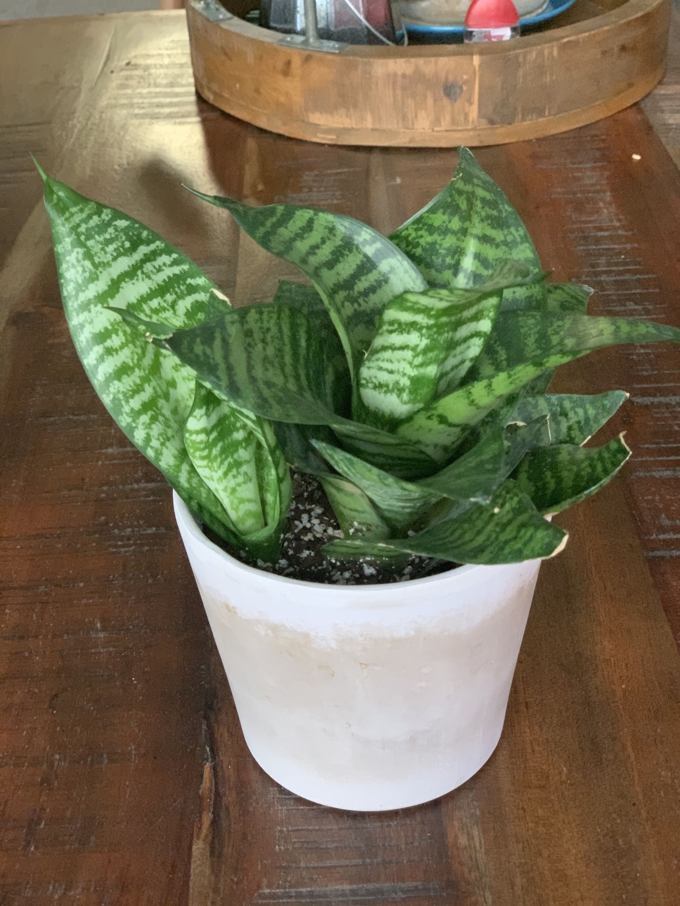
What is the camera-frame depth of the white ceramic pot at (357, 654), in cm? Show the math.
Edges: (173, 508), (538, 575)
Actual span across the line of sight ≈ 10.9 cm
Span in the image = √((538 - 173)² + (575 - 508)²) = 371 px
Focal length ≈ 920 px
Distance from the camera = focal length · actual span / span in the image = 920 · 10.9 / 371 = 27.0 cm
